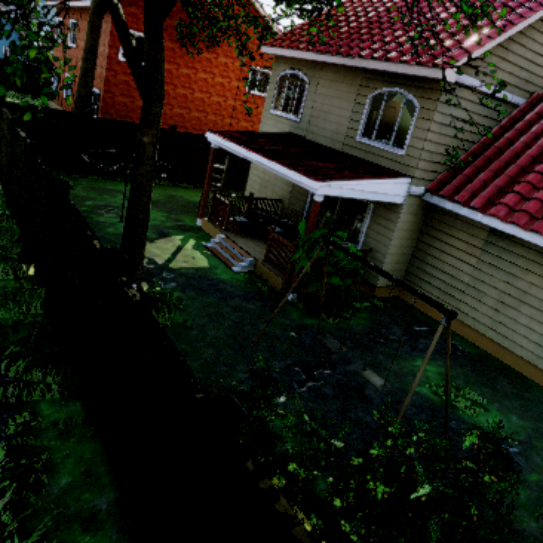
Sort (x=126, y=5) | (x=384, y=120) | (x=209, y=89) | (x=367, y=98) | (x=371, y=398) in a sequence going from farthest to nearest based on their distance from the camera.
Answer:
(x=209, y=89) > (x=126, y=5) > (x=384, y=120) > (x=367, y=98) > (x=371, y=398)

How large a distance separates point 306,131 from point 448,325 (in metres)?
10.9

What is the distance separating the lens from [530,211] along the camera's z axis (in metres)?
10.9

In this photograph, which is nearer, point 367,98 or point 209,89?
point 367,98

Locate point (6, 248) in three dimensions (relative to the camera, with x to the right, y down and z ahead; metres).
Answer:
(-6.17, -0.55, 11.27)

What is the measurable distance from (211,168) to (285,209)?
314cm

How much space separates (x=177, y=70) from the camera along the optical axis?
23.9m

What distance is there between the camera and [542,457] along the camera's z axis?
27.0ft

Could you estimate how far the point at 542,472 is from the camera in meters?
7.83

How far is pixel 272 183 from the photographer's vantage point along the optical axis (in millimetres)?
17927

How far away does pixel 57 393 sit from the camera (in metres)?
6.96

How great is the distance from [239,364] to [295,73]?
11.8 metres

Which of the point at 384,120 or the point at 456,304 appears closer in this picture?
the point at 456,304

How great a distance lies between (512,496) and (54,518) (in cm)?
631

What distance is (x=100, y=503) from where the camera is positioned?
5499mm

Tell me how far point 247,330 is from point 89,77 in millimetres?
15123

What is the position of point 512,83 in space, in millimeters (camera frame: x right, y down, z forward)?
(6831, -5323, 13132)

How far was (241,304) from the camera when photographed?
1132 centimetres

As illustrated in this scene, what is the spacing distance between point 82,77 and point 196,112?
681 centimetres

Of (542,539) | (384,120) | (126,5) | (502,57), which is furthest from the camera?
(126,5)

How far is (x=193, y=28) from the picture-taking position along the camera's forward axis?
23.0m

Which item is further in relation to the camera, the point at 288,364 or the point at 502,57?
the point at 502,57

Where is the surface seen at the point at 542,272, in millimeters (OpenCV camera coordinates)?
(6342, 5, 10923)
